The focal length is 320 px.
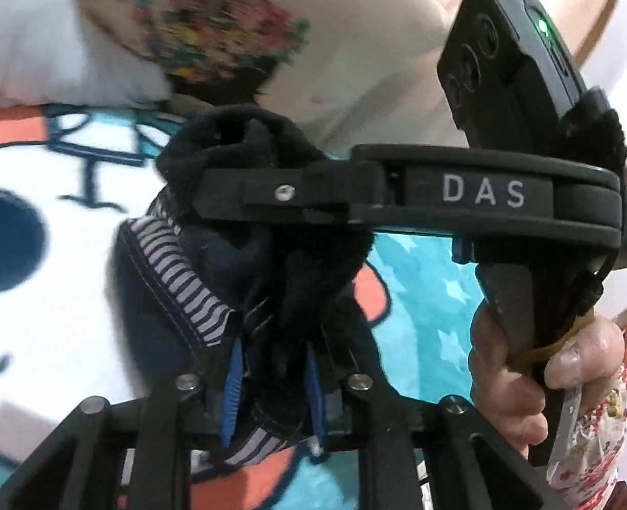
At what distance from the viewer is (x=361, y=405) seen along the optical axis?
0.244 ft

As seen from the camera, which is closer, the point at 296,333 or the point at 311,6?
the point at 296,333

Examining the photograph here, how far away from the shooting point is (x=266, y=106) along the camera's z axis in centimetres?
30.1

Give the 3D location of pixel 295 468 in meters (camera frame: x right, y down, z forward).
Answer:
(-0.007, 0.133, 0.163)

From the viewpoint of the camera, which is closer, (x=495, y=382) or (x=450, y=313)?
(x=495, y=382)

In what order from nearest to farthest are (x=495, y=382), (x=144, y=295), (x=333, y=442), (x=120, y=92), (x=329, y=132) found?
1. (x=333, y=442)
2. (x=495, y=382)
3. (x=144, y=295)
4. (x=120, y=92)
5. (x=329, y=132)

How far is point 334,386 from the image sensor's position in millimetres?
80

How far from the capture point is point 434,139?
0.53 metres

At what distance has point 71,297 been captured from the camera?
0.14m

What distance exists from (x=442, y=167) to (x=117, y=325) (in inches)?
7.16

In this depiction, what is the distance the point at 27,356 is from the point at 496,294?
0.22 metres

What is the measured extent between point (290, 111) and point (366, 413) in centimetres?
32.6

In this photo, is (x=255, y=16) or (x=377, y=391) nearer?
(x=377, y=391)

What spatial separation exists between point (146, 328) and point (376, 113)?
16.67 inches

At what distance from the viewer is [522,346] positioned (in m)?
0.09

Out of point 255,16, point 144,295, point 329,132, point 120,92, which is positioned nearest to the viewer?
point 144,295

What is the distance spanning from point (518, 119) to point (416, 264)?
342mm

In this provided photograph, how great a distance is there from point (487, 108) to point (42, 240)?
0.25 meters

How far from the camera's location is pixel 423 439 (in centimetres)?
6.9

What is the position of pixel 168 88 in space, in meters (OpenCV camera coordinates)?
(-0.142, -0.167, 0.258)

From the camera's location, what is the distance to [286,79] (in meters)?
0.27

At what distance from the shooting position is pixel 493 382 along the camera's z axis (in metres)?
0.10

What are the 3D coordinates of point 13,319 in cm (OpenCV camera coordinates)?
(-16.4, 4.0, 11.2)
